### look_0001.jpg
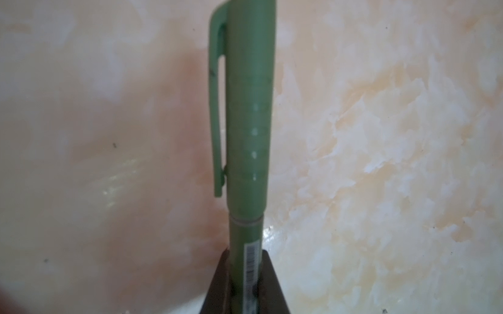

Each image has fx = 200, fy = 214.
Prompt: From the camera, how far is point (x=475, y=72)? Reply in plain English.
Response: It's about 15.5 cm away.

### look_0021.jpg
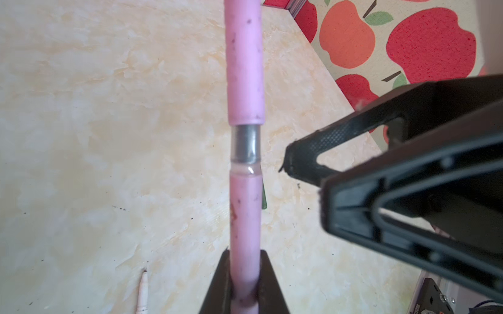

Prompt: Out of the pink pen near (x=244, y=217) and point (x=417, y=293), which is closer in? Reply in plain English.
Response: Going with the pink pen near (x=244, y=217).

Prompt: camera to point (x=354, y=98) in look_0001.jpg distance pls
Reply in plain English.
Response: Its depth is about 11.8 cm.

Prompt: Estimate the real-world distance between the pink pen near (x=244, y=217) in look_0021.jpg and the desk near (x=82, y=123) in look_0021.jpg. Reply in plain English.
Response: Roughly 26.0 cm in a straight line.

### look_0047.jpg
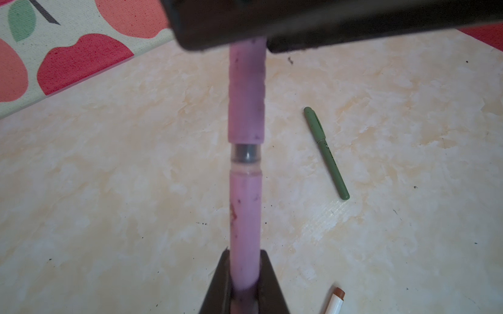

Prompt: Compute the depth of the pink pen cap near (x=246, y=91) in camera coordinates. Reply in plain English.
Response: Roughly 6.4 cm from the viewpoint.

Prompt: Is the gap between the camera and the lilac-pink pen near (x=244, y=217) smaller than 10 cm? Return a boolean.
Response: True

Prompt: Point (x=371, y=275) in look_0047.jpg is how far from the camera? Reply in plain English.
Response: Roughly 23.5 cm.

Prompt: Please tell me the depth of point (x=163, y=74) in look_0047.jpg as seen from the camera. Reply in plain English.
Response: The depth is 37.9 cm.

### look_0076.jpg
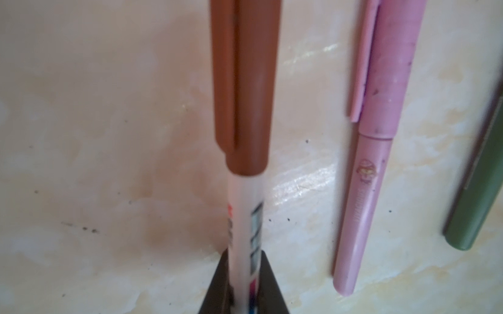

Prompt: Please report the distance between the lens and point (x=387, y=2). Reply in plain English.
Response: 6.7 cm or so.

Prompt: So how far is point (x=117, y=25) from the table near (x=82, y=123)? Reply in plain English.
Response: It comes to 3.5 cm.

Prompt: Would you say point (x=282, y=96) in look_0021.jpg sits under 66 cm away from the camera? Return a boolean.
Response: True

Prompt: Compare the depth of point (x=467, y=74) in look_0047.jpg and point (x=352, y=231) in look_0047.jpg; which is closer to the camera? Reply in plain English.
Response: Point (x=352, y=231) in look_0047.jpg sits closer.

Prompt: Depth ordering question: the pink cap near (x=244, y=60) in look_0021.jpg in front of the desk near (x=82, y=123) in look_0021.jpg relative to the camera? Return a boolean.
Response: True

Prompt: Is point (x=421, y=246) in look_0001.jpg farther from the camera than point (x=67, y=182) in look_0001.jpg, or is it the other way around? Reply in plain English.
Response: The more distant is point (x=421, y=246) in look_0001.jpg.

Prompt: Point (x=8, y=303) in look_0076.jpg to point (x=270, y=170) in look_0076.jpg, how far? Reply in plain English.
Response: It's about 13.3 cm.

